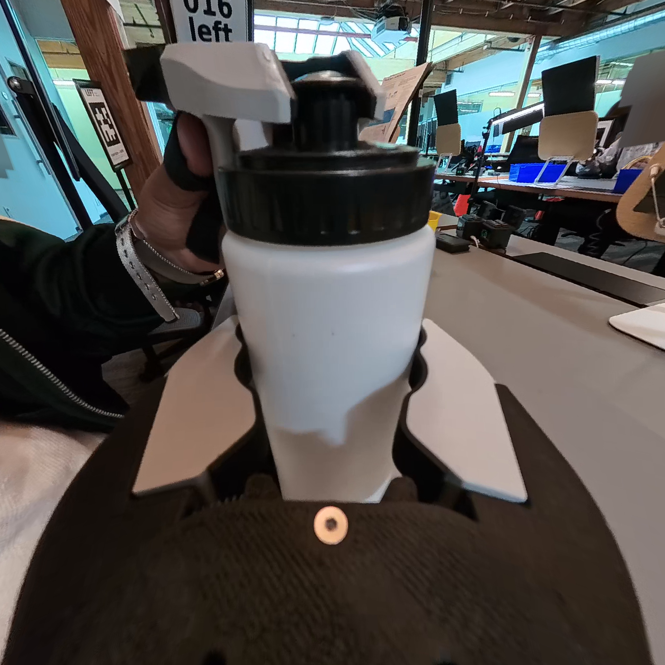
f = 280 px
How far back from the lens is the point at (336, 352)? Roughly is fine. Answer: 3 in
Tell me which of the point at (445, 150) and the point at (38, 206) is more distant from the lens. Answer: the point at (38, 206)
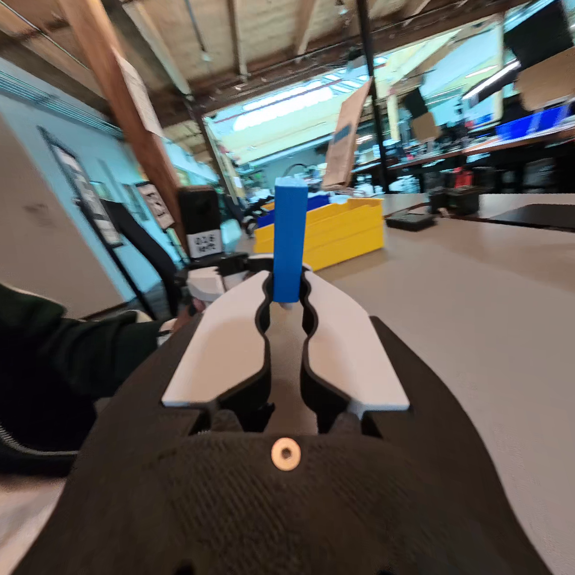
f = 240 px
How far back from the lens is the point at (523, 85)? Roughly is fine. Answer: 56 in
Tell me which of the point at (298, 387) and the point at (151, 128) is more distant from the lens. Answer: the point at (151, 128)
